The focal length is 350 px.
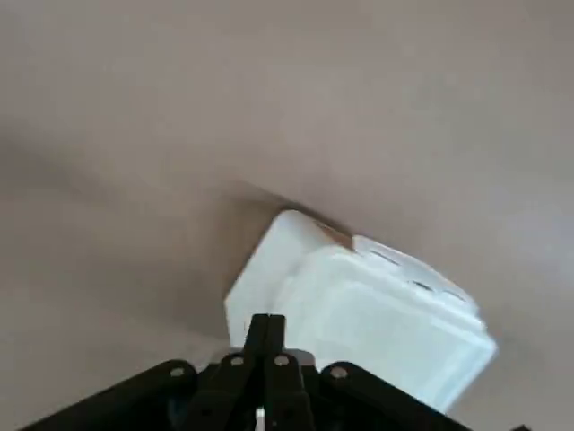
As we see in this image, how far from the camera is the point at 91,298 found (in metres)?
0.332

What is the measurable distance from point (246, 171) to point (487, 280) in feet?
1.294

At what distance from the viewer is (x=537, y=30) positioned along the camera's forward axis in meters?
0.368

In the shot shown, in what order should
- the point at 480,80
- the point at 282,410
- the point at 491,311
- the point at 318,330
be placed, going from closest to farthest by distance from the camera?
the point at 282,410, the point at 318,330, the point at 480,80, the point at 491,311

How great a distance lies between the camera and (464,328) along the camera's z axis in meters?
0.311

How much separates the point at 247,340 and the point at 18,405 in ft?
1.225

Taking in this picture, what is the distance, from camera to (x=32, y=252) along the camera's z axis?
0.986 ft

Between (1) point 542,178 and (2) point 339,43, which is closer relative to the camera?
(2) point 339,43

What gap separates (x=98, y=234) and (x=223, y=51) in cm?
19.4

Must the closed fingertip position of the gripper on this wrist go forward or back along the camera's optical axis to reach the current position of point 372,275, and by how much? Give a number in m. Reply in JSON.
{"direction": "forward", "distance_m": 0.112}

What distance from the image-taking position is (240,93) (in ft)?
0.993

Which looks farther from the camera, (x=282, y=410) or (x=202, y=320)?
(x=202, y=320)

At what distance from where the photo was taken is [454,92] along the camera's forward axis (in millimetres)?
366

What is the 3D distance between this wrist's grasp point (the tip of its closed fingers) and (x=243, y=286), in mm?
194

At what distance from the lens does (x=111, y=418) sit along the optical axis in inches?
3.36

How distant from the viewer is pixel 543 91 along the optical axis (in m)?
0.402

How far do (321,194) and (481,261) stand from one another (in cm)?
27.5

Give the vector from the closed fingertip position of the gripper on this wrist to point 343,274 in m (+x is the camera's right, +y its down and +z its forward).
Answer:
(0.049, -0.011, 0.100)

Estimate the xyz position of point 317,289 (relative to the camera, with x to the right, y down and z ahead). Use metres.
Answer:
(0.021, 0.050, 0.254)

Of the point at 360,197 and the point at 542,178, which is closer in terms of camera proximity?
the point at 360,197

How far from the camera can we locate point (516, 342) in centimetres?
58.8

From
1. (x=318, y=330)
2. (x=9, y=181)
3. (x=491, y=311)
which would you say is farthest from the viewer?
(x=491, y=311)

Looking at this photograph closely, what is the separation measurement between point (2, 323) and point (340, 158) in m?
0.354

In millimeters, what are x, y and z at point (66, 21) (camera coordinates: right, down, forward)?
(-159, -143, 248)

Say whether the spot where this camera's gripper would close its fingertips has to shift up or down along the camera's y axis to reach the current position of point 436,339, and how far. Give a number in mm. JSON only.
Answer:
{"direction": "down", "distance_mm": 53}

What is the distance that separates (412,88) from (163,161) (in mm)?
252

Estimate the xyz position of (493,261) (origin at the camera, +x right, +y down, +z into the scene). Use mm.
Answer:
(292, 59, 491)
